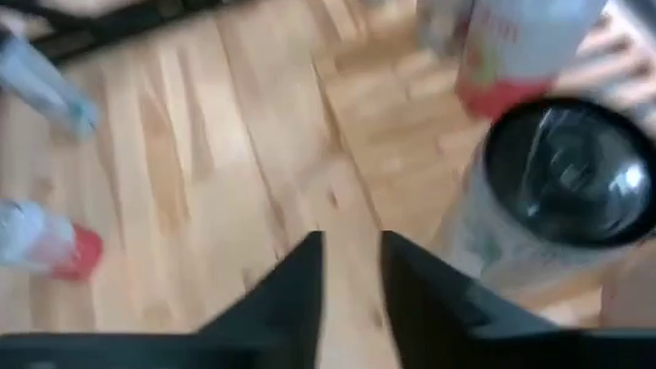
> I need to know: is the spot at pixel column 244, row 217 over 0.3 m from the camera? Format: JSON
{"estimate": true}
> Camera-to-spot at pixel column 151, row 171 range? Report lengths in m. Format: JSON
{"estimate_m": 0.519}
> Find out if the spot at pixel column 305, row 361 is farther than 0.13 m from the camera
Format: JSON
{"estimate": false}
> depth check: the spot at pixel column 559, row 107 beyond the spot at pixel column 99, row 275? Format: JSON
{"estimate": false}
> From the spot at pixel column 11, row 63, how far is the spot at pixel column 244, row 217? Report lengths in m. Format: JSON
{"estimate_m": 0.307}
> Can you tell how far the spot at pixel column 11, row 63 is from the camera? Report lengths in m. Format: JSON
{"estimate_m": 0.426}
